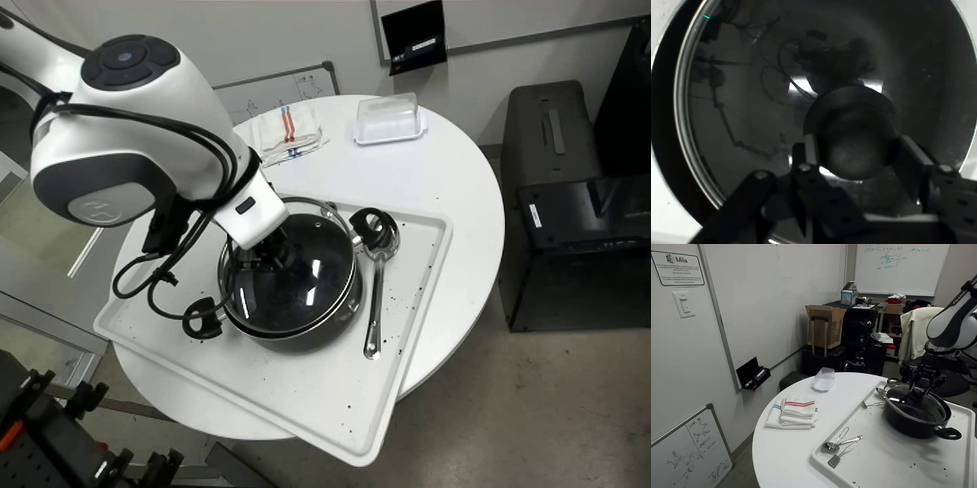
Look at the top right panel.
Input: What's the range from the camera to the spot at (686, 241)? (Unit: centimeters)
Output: 33.1 centimeters
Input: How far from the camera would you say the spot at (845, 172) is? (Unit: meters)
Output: 0.159 meters
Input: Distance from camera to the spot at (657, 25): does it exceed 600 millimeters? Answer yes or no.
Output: no
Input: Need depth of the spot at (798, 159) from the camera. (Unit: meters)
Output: 0.142 meters
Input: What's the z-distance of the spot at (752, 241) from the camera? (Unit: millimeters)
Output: 97 millimeters
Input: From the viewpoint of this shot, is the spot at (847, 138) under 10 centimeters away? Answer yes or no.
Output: no
